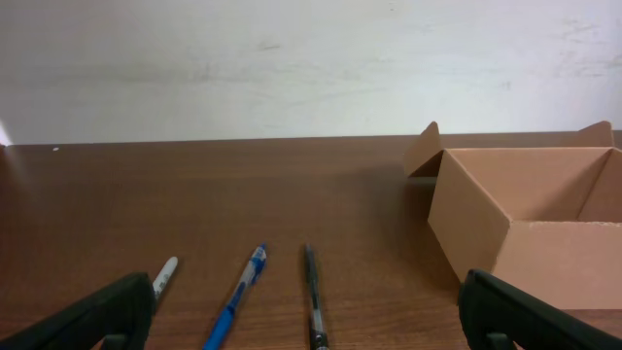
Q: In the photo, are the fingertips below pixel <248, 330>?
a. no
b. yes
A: a.
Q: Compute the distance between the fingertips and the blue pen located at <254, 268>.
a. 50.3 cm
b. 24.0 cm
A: b.
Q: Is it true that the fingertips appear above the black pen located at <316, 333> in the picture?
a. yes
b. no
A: a.
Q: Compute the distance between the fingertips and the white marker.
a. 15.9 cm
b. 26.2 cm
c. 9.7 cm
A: b.
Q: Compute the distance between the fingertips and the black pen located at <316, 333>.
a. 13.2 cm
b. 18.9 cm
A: b.
